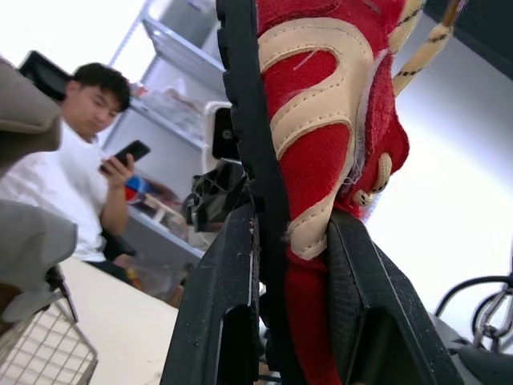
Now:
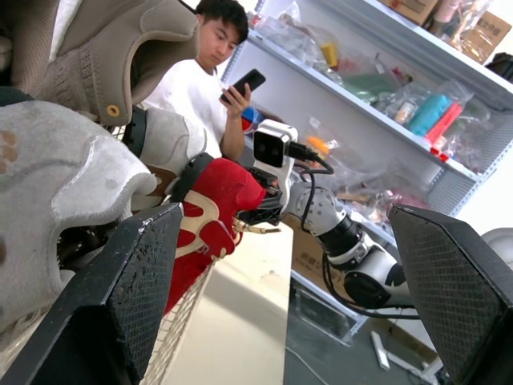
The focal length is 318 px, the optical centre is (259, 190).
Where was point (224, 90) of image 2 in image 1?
[103, 160]
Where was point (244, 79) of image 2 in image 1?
[126, 149]
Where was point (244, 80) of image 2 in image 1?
[126, 151]
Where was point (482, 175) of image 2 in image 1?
hidden
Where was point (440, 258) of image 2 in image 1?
on the gripper
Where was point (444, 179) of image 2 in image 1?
hidden
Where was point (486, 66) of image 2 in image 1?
hidden
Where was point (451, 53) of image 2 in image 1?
hidden
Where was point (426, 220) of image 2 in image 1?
on the gripper
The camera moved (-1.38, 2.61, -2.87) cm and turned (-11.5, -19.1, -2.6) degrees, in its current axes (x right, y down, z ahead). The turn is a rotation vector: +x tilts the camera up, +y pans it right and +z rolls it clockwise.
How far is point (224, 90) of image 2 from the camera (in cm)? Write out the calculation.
In image 1: (103, 160)
Lens distortion: small
With the camera's turn undone = (103, 160) rotated by (11.5, 19.1, 2.6) degrees = (219, 95)
Parallax in x = 219 − 224 = -5 px, too small to triangulate
Depth by eye ≈ 107.1 cm
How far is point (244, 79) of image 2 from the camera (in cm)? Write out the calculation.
In image 1: (126, 149)
Lens distortion: small
With the camera's turn undone = (126, 149) rotated by (11.5, 19.1, 2.6) degrees = (239, 83)
Parallax in x = 239 − 244 = -5 px, too small to triangulate
Depth by eye ≈ 108.0 cm
